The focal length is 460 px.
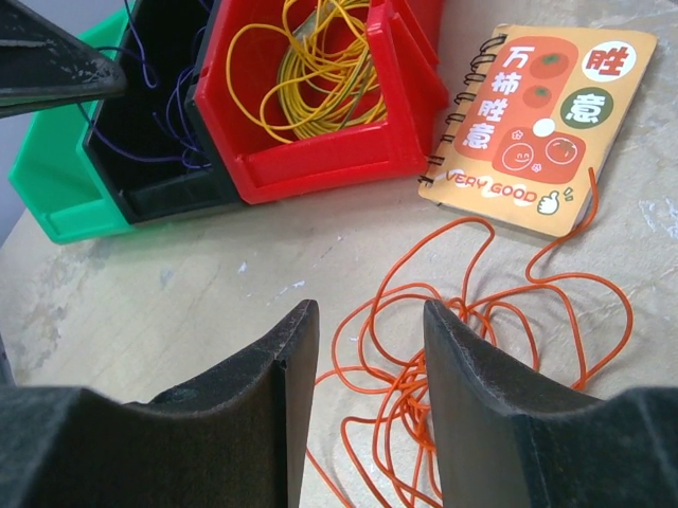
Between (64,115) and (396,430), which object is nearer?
(396,430)

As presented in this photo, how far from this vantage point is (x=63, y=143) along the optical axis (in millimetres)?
426

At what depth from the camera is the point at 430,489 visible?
0.627ft

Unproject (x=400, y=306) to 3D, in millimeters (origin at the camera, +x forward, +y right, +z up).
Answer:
(232, 32, -27)

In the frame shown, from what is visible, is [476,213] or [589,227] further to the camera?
[476,213]

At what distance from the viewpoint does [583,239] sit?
190 mm

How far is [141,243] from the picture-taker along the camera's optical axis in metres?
0.402

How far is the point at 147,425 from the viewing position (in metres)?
0.045

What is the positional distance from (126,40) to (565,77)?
31.3cm

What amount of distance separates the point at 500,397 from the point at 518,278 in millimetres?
143

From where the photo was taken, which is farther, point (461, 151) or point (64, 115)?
point (64, 115)

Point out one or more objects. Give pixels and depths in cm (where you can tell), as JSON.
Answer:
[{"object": "green bin", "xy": [66, 202], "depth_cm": 42.6}, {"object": "orange cable", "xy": [466, 308]}, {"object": "orange spiral notebook", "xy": [543, 118], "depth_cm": 20.9}]

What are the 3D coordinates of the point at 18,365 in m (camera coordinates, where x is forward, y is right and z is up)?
(0.457, -0.304, -0.107)

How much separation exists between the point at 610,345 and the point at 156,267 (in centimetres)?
32.5

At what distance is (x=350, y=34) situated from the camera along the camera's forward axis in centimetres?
31.6

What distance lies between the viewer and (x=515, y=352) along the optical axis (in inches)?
7.49

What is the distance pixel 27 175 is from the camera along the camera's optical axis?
0.404m

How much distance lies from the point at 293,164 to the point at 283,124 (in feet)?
0.164
